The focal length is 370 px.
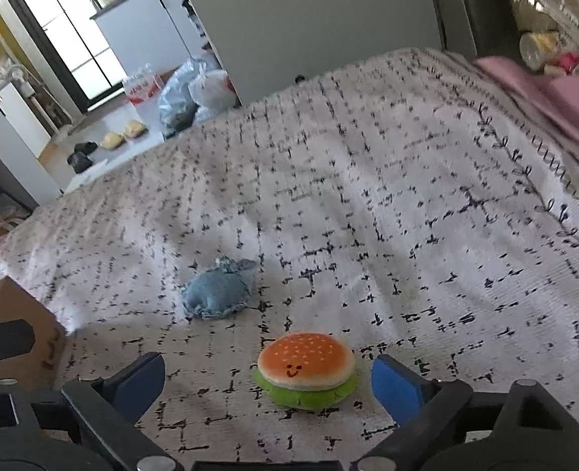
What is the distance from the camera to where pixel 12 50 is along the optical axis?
7.458 ft

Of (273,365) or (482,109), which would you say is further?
(482,109)

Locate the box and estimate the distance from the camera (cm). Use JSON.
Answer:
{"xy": [45, 338], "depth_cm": 31.0}

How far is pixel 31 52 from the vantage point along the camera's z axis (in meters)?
2.378

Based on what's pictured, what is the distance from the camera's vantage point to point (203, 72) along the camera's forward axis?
1.443 meters

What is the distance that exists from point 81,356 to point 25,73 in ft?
10.624

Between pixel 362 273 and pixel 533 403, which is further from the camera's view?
pixel 362 273

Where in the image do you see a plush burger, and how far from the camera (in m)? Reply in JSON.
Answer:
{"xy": [306, 375], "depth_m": 0.200}

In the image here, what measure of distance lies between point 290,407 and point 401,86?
0.405 metres

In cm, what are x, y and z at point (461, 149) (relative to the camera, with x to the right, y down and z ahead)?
(16.5, -8.5, 32.8)

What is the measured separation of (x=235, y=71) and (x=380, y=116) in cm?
116.7

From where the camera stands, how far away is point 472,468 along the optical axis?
4.9cm

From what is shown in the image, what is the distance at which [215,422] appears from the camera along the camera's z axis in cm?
22.7

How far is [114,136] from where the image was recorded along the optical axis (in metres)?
1.988

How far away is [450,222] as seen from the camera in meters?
0.286

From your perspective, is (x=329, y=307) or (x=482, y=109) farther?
(x=482, y=109)

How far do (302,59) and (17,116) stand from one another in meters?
2.279

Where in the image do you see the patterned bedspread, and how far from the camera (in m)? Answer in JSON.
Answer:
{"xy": [383, 197], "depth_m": 0.332}

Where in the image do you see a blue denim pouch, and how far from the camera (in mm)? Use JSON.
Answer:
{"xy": [218, 290], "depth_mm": 298}

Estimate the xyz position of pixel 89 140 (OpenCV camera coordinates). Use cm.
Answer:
(-138.1, -69.1, 230.6)

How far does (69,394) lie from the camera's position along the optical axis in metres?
0.072
